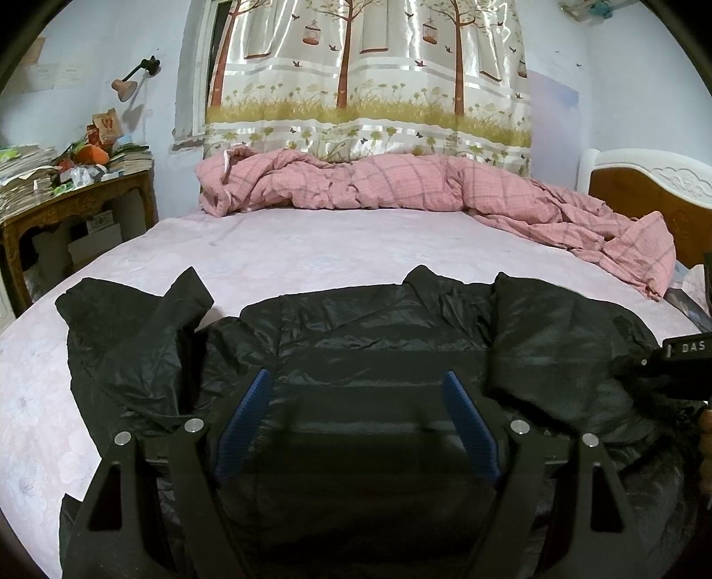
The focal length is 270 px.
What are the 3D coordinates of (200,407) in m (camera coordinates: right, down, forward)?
(-0.119, 0.085, 0.174)

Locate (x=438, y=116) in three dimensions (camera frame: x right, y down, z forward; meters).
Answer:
(0.359, -0.771, 0.937)

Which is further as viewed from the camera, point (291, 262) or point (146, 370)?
point (291, 262)

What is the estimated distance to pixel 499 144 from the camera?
100.7cm

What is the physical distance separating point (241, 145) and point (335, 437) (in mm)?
1066

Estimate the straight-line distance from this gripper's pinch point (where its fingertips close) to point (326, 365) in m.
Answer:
0.10

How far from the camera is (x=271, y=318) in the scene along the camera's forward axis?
0.904 feet

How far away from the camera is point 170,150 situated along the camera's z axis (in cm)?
105.0

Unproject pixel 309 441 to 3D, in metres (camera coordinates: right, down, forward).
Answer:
(-0.030, 0.095, 0.162)

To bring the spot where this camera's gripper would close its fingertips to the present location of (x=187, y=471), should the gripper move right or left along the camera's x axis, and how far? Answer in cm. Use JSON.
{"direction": "left", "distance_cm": 4.3}

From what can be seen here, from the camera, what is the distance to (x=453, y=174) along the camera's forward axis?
0.88 metres

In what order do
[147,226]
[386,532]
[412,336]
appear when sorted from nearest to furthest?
[386,532] < [412,336] < [147,226]

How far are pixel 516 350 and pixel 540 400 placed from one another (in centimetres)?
6.6

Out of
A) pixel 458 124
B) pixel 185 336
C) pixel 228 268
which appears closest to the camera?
pixel 185 336

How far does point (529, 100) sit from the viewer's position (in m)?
0.91

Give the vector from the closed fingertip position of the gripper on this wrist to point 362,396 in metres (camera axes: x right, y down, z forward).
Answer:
(0.006, 0.039, 0.065)

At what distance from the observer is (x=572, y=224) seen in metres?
0.63

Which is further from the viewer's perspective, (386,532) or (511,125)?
(511,125)

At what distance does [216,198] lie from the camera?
0.78 m

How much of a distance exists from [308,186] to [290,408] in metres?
0.80

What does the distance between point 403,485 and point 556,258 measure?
68.6 centimetres

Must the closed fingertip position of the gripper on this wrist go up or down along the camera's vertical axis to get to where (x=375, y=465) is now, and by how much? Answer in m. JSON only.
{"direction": "down", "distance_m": 0.068}

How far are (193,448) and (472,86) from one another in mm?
1419

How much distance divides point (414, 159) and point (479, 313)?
0.81 metres

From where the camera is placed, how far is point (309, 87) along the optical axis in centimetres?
94.2

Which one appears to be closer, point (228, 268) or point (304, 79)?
point (228, 268)

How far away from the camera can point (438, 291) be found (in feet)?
1.01
